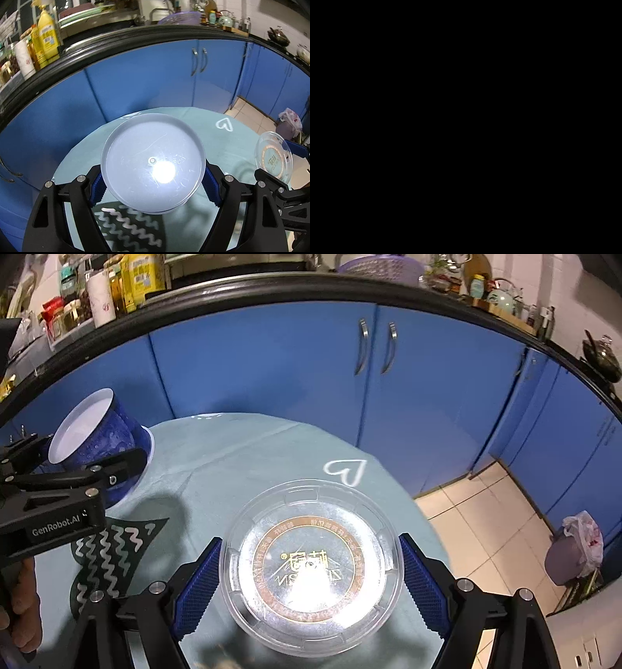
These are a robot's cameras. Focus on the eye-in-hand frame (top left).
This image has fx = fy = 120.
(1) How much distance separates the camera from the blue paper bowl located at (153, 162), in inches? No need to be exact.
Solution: I'd say 3 inches.
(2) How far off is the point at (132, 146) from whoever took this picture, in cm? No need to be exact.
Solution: Roughly 8 centimetres from the viewpoint.
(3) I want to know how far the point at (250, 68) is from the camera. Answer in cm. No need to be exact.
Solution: 95 centimetres.
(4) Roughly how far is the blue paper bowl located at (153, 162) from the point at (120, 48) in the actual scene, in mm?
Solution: Looks like 248 millimetres.
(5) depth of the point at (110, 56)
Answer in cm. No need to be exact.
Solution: About 22 centimetres from the camera.
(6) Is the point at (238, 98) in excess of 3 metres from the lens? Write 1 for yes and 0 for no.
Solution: 0
